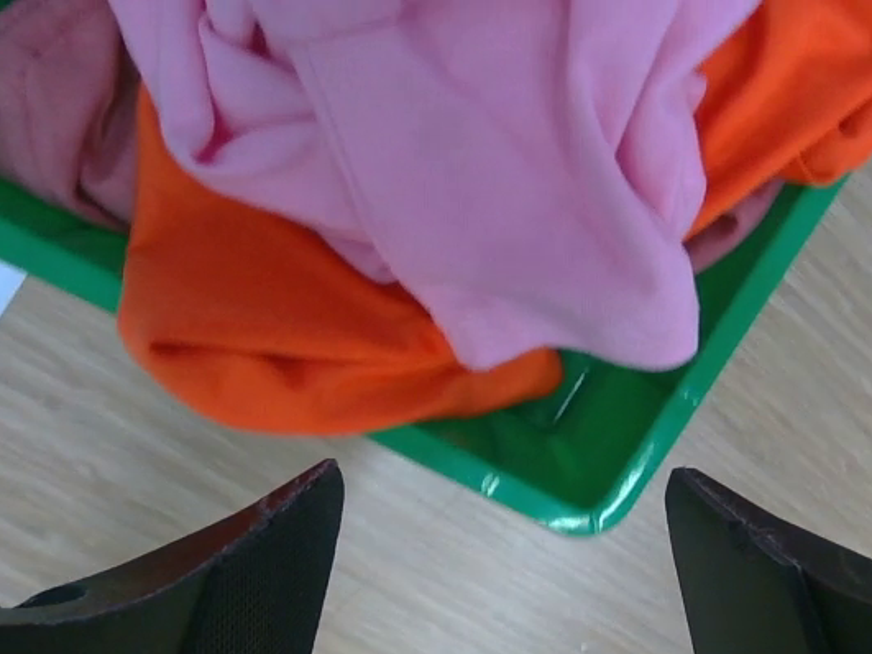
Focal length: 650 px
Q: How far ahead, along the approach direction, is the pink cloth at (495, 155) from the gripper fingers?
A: Looking down the gripper's axis, the fingertips are behind the pink cloth at (495, 155) by 0.074 metres.
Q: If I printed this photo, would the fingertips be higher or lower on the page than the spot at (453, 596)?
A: In the photo, the fingertips appear higher than the spot at (453, 596).
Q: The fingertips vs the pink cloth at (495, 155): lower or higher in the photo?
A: The fingertips are lower in the photo.
